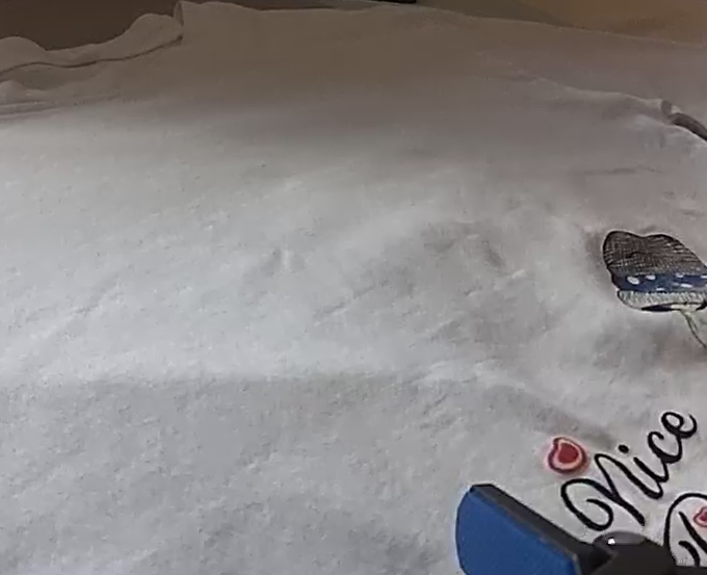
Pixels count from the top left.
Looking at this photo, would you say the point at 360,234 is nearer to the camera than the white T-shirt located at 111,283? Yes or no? no
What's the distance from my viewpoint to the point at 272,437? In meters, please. ~0.178 m
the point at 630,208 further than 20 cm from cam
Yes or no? yes
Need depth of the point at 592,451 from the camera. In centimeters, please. ~19.1 cm
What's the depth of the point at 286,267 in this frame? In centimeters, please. ~23.4 cm
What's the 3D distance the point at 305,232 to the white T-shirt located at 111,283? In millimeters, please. ~66 mm
